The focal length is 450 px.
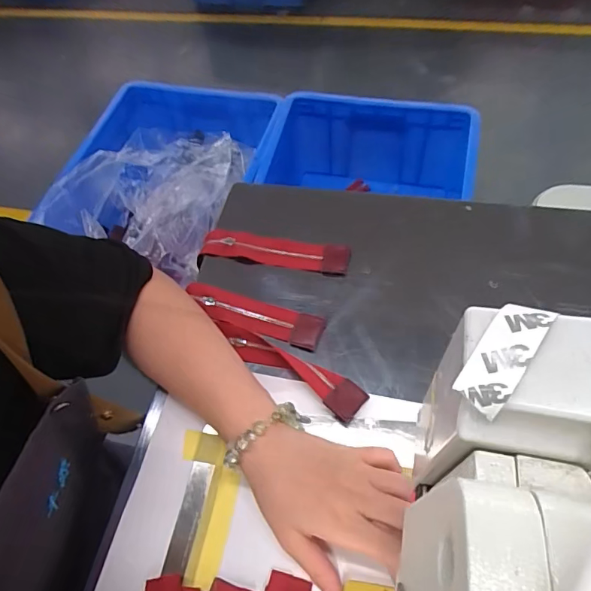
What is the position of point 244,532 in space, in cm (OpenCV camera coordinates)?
(-3.9, 18.2, 34.8)

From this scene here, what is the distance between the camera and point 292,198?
0.518 metres

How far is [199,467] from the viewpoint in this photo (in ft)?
1.245

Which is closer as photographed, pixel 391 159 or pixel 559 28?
pixel 391 159

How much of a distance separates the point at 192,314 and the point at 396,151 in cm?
68.3

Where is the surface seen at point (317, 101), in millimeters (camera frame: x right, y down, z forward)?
(43, -376, 881)

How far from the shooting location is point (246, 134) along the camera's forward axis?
981 mm

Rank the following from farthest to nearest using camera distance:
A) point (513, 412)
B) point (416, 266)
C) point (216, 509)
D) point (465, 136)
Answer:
point (465, 136) → point (416, 266) → point (216, 509) → point (513, 412)

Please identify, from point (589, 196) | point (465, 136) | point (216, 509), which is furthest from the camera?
point (465, 136)

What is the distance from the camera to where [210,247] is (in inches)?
19.37

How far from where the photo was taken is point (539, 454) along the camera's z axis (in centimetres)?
13.6

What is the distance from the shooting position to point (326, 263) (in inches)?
18.50

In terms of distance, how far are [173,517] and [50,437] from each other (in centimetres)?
12.6

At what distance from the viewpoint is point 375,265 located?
0.462 m

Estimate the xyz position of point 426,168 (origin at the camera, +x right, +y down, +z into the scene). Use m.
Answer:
(0.268, -0.260, 0.928)

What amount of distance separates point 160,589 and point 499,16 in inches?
104.26

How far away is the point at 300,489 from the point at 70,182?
2.126 feet

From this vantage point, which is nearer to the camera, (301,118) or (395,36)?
(301,118)

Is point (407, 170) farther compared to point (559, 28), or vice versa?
point (559, 28)

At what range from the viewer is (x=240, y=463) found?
1.091ft

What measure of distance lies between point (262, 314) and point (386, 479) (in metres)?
0.195

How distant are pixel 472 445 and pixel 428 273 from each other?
322 millimetres

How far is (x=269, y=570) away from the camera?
33.2cm
